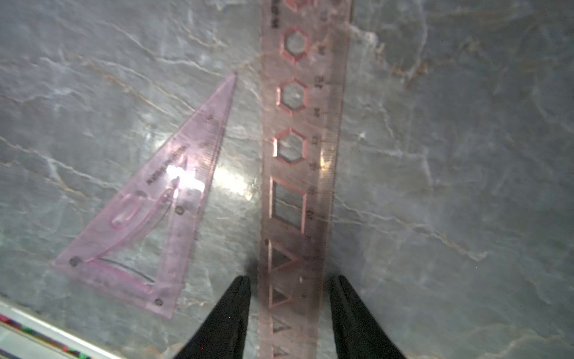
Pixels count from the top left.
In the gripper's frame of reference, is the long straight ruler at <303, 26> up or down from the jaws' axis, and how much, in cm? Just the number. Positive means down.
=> -10.0
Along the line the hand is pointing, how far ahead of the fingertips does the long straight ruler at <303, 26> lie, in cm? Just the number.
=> 2.5
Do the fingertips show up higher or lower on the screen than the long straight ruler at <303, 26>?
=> lower
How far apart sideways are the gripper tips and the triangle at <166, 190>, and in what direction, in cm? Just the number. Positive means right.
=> -5.6
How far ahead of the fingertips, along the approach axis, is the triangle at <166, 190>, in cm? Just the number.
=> 1.6
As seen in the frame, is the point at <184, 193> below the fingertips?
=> no
